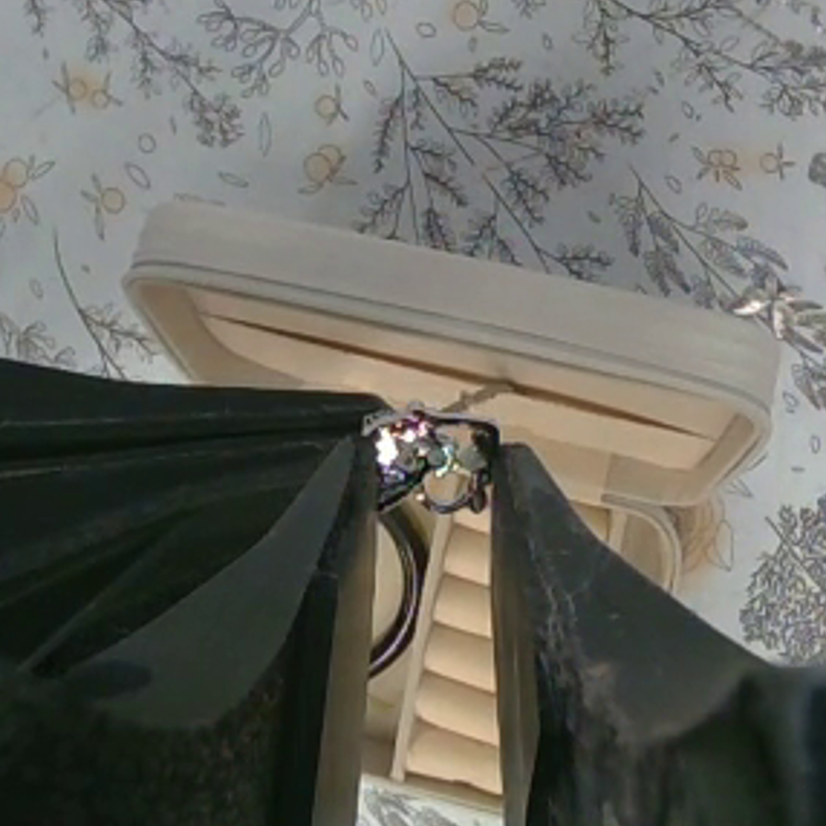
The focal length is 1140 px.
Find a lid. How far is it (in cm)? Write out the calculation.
Location: (639, 394)
Edge pixels: (128, 290), (766, 432)
Apparent size = sqrt((766 - 128)**2 + (432 - 290)**2) = 654 px
True size ~ 15.2 cm
Depth = focal length * true size / apparent size = 1140 * 15.2 / 654 = 26.5 cm
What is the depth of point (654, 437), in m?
0.317
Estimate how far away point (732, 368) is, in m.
0.248
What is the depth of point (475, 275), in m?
0.256
